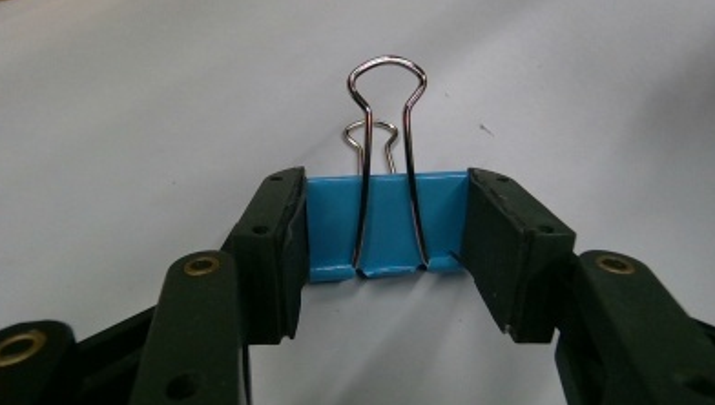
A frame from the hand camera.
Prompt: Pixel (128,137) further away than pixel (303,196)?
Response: Yes

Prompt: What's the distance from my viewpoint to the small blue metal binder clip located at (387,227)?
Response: 9.6 centimeters or so.

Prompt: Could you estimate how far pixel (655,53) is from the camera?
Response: The depth is 16.4 centimeters.

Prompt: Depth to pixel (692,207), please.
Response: Close to 12.9 centimeters.

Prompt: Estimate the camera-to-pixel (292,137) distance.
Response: Around 13.1 centimeters.

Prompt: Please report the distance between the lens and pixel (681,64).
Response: I'd say 16.2 centimeters.

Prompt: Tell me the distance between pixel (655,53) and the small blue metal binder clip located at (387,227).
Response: approx 15.3 centimeters

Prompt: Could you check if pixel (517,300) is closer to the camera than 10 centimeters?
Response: Yes

